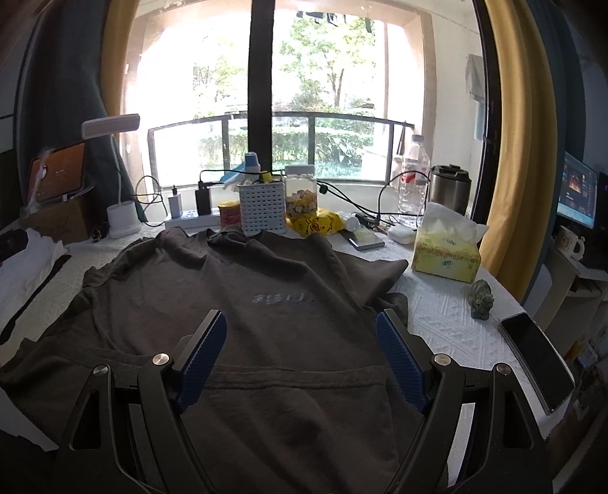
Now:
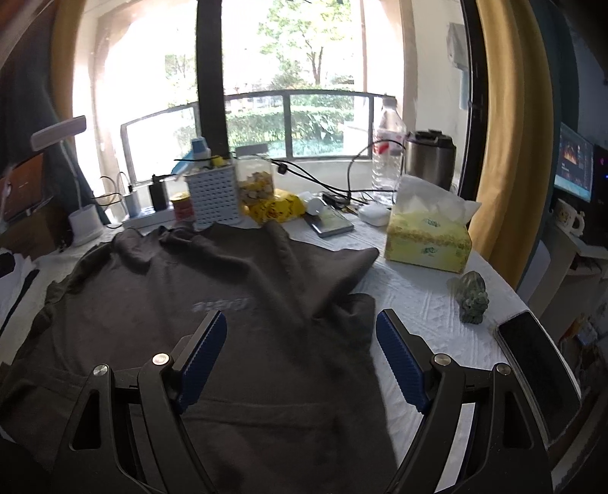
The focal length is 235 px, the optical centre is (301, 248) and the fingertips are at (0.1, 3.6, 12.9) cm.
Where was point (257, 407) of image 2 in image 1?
[324, 373]
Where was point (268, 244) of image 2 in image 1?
[317, 252]
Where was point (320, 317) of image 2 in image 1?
[370, 306]
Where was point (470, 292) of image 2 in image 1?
[479, 293]
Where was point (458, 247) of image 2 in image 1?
[470, 261]
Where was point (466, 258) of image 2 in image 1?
[476, 271]
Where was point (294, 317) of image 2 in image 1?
[347, 307]
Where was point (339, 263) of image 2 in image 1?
[377, 270]
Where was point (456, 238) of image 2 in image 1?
[469, 254]
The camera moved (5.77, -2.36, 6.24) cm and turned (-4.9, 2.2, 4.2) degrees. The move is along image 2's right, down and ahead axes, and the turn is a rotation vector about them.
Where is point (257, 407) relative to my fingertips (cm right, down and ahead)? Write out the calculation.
Match in image 1: (324, 373)
Lens distortion: too large to triangulate
Estimated depth ≈ 15.2 cm
Right of the camera ≈ -3.4 cm
Down from the camera ≈ 12.5 cm
Offset = (right, down, depth) - fingertips = (-3.4, 12.5, 15.2) - (0.1, 3.6, 12.9) = (-3.5, 8.9, 2.3) cm
If I closed now, would that point be between the fingertips? no
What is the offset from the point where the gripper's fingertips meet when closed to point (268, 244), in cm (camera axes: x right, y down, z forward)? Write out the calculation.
Match in image 1: (317, 252)
Lens distortion: small
Without the rotation = (317, 252) rotated by (4.9, -2.2, -4.2) degrees = (307, 231)
Parallax in x = 307 - 268 = 39 px
Pixels from centre = 307 - 301 = 6 px
Depth = (focal length * move right - pixels from centre * move ahead) / parallax = (235 * 5.77 - 6 * 6.24) / 39 = (1355.95 - 37.44) / 39 = 1318.51 / 39 = 33.8 cm
Right of the camera = (x - centre x) * depth / focal length = (268 - 301) * 33.8 / 235 = -4.7 cm
Down from the camera = (y - centre y) * depth / focal length = (244 - 248) * 33.8 / 235 = -0.6 cm
Offset = (right, down, depth) - fingertips = (-4.7, -0.6, 33.8) - (0.1, 3.6, 12.9) = (-4.8, -4.2, 20.9) cm
If I closed now, would that point be between the fingertips? no
